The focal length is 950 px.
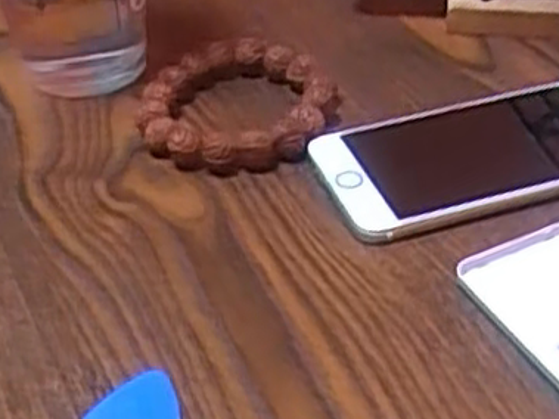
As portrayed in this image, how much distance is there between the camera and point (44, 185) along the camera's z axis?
39.3cm

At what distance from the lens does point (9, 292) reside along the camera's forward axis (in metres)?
0.340

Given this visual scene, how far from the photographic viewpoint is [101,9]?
19.54 inches

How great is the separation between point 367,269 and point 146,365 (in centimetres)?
8.8

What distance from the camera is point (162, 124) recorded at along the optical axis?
39.6 centimetres

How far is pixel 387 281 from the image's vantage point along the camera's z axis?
341 millimetres

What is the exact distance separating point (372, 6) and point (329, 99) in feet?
0.324

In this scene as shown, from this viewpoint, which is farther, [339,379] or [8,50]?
[8,50]

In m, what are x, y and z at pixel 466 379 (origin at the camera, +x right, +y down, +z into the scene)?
(0.060, 0.054, 0.305)

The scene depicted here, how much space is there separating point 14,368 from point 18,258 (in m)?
0.055

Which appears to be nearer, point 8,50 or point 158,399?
point 158,399

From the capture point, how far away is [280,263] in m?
0.346

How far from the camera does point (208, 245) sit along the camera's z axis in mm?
357

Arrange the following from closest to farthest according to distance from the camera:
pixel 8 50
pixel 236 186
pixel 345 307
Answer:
pixel 345 307, pixel 236 186, pixel 8 50

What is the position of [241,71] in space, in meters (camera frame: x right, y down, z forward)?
(-0.018, -0.064, 0.443)

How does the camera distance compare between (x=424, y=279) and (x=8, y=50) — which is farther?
(x=8, y=50)

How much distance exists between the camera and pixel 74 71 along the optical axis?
454 mm

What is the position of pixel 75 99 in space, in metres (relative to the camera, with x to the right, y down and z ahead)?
(-0.096, -0.052, 0.446)

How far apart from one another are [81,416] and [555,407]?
0.481ft

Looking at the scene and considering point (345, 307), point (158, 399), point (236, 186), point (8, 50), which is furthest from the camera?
point (8, 50)

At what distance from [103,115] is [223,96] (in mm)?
57

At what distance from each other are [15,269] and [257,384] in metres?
0.107

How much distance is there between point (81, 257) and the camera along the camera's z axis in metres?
0.356
